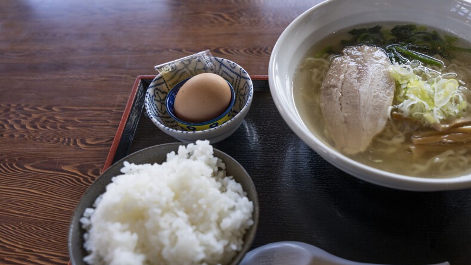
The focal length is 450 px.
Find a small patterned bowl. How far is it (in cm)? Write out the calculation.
Location: (192, 70)
Endpoints: (147, 112), (252, 89)
Span in the image = sqrt((252 - 147)^2 + (112 - 89)^2) = 107 px
Real span: about 9.6 cm
Depth = focal length * real span / span in the image = 450 * 9.6 / 107 = 40.4 cm
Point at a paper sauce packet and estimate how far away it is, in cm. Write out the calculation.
Location: (186, 67)
Endpoints: (161, 75), (214, 58)
Span in the image = sqrt((214 - 161)^2 + (75 - 58)^2) = 56 px
Real span: about 5.2 cm
Depth = focal length * real span / span in the image = 450 * 5.2 / 56 = 41.8 cm
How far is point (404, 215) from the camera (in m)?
0.341
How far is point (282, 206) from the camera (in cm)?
35.3
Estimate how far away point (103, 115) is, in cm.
44.3
